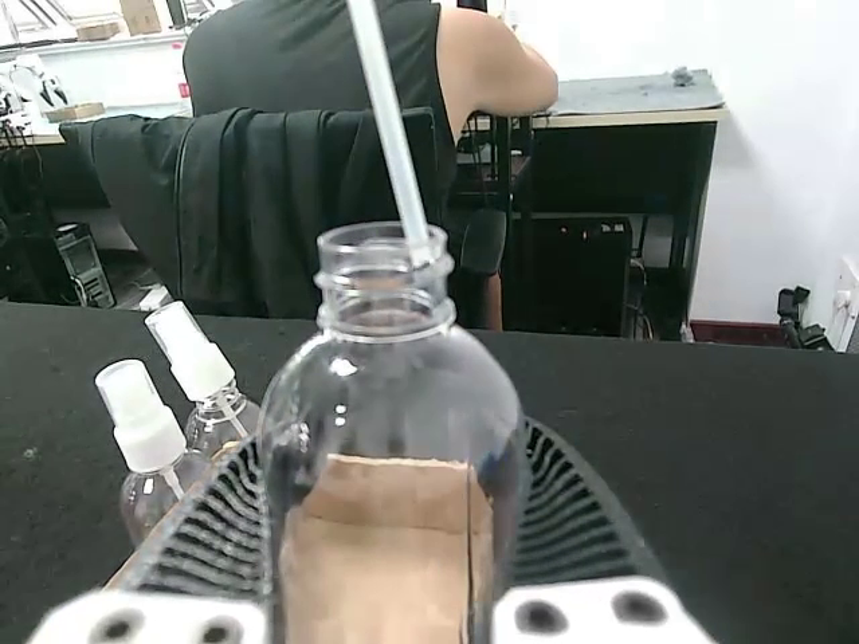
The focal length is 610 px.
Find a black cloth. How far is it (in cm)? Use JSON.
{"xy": [726, 446], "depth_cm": 34.4}
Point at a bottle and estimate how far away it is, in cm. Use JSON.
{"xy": [395, 468], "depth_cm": 9.5}
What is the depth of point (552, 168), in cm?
169.0
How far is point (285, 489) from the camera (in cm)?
10.0
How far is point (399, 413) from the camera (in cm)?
9.6
